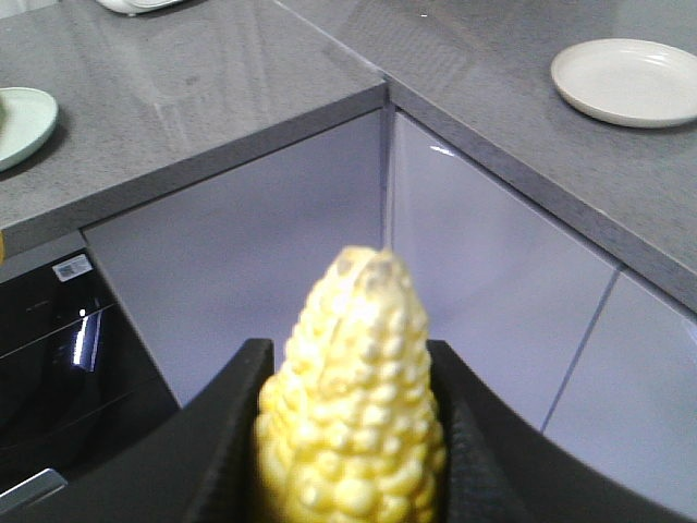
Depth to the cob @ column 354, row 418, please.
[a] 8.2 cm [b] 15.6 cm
a

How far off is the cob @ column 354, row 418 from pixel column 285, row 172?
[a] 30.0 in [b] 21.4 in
a

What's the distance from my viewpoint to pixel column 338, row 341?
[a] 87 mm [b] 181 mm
a

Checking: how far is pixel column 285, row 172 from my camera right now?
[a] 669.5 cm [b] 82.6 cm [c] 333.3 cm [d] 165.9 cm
b

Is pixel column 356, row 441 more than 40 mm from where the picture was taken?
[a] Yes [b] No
a

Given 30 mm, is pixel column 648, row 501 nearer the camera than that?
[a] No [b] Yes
a

